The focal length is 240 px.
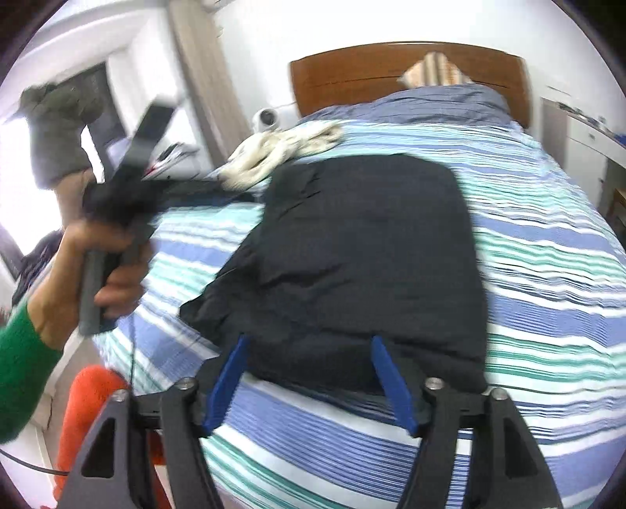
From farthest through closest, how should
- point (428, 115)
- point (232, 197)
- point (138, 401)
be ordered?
1. point (428, 115)
2. point (232, 197)
3. point (138, 401)

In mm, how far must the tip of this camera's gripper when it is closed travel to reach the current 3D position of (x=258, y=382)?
152

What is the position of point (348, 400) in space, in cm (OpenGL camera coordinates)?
(3.7, -12.3, -20.3)

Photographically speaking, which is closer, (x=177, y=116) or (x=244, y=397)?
(x=244, y=397)

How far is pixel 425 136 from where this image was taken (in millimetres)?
853

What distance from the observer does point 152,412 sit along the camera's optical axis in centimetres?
6.0

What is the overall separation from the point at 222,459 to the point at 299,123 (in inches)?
79.19

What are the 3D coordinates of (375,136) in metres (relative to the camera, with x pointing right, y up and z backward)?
(0.303, 0.622, -0.958)

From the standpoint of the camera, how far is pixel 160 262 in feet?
1.69

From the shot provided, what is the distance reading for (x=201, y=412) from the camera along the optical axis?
6.4 cm

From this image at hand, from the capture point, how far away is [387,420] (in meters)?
0.18

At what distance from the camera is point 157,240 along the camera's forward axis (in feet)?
2.03

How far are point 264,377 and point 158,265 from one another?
0.44 meters

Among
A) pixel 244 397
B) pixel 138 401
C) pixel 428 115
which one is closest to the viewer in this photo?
pixel 138 401

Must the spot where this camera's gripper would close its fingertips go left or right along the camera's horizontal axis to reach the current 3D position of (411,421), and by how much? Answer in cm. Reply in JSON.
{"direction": "right", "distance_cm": 3.2}

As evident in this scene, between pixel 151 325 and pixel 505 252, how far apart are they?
61.4 cm

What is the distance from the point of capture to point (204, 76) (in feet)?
4.76

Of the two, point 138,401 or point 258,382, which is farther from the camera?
point 258,382

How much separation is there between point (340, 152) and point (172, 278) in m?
0.73

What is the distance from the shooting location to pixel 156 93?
1467 millimetres

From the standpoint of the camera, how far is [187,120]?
1.61 meters

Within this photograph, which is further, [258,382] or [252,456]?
[258,382]

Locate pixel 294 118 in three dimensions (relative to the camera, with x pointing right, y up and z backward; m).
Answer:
(-0.127, 1.322, -1.787)

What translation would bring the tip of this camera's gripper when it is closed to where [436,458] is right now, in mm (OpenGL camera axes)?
(32, -13, 87)

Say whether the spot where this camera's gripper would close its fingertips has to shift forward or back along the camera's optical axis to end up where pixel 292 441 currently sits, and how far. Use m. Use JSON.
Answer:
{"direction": "forward", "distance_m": 0.056}

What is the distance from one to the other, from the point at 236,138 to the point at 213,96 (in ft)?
1.63
